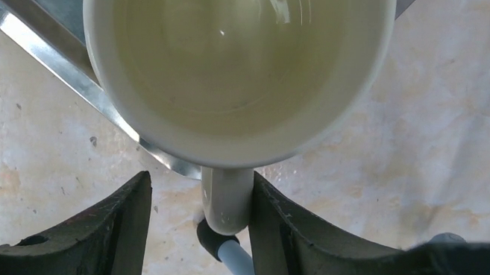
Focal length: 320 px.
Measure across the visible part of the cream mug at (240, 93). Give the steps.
True span: about 7.5 cm
Edge pixels: (107, 93), (362, 93)
Span in the image = 362 - 107 = 255 px
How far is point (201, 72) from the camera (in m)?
0.121
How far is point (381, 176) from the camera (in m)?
0.207
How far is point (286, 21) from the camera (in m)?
0.112
